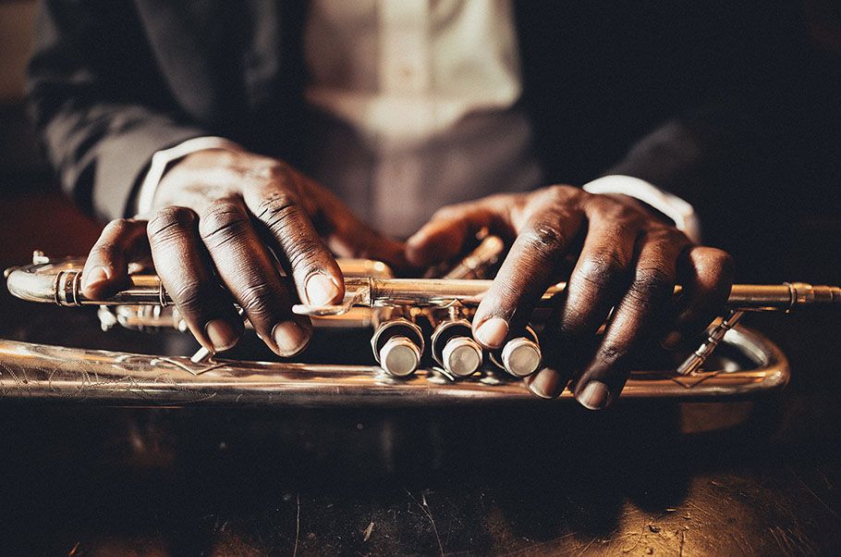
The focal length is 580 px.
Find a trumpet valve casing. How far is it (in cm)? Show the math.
Position in the image: (397, 346)
Edges: (393, 319), (402, 377)
Size in pixels = √((402 - 393)² + (377 - 319)²) = 59 px
Real size ≈ 2.0 cm
Distance from the camera = focal length × real size / size in pixels = 580 × 2.0 / 59 = 19.7 cm
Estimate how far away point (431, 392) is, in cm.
20.4
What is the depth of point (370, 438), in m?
0.208
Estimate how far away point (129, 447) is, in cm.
20.0
